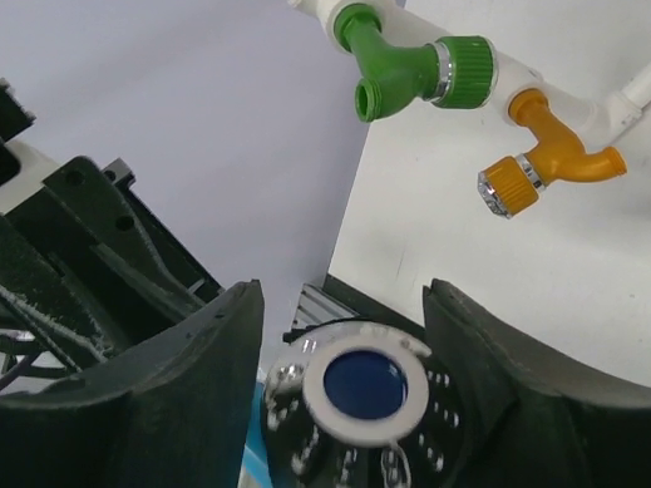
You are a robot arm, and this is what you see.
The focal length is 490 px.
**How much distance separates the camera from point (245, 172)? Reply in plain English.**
About 33.6 in.

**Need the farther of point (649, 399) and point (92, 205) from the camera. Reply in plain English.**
Point (92, 205) is further away.

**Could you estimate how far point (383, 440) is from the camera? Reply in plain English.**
That's 3.4 in.

